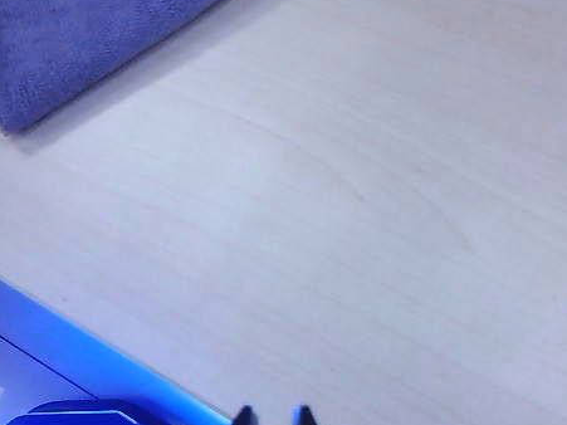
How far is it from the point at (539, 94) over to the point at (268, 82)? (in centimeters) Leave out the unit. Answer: 11.9
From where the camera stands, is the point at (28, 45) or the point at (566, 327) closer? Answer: point at (566, 327)
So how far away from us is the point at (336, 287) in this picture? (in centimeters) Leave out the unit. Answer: 22.1
